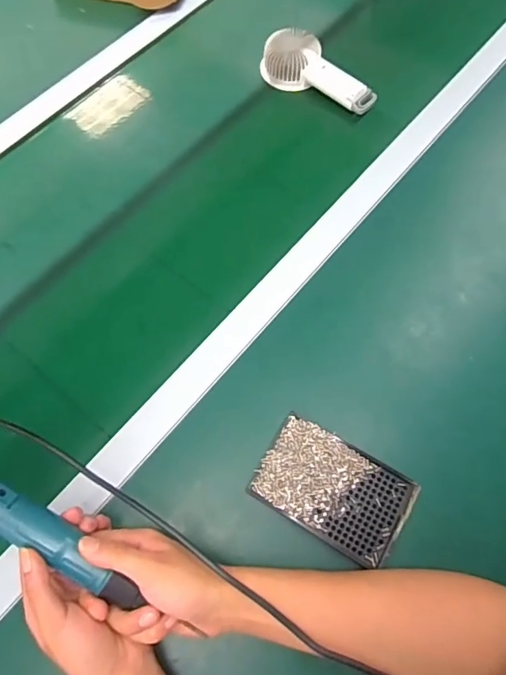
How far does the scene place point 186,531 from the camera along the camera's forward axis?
43.5 centimetres

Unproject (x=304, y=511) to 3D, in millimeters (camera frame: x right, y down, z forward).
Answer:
(47, 160, 419)

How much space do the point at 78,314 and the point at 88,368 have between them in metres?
0.07

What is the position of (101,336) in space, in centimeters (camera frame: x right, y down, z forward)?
(-17.1, -0.1, 50.7)

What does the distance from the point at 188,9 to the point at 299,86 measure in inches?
9.76

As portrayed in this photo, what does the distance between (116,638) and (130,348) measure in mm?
272

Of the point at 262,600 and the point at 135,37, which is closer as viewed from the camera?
the point at 262,600

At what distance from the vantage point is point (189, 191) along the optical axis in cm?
58.3

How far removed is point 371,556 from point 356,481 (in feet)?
0.21

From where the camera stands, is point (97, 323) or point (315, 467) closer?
point (315, 467)

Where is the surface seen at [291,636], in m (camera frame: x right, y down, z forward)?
(0.030, 0.232, 0.353)

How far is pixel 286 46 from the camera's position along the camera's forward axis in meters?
0.63

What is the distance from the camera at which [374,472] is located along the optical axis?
43.4 cm

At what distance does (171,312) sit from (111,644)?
312mm

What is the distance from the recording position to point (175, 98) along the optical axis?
0.65 m

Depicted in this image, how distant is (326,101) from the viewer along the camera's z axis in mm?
635

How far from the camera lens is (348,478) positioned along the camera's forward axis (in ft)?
1.41

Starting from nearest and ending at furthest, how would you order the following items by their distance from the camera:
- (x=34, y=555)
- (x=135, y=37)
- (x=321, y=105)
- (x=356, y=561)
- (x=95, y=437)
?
1. (x=34, y=555)
2. (x=356, y=561)
3. (x=95, y=437)
4. (x=321, y=105)
5. (x=135, y=37)

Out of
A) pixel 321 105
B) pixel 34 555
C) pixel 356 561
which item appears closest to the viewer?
pixel 34 555

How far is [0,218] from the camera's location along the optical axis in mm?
588

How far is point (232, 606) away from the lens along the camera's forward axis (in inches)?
13.93

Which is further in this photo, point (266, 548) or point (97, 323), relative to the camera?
point (97, 323)

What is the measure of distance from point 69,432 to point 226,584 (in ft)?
0.72
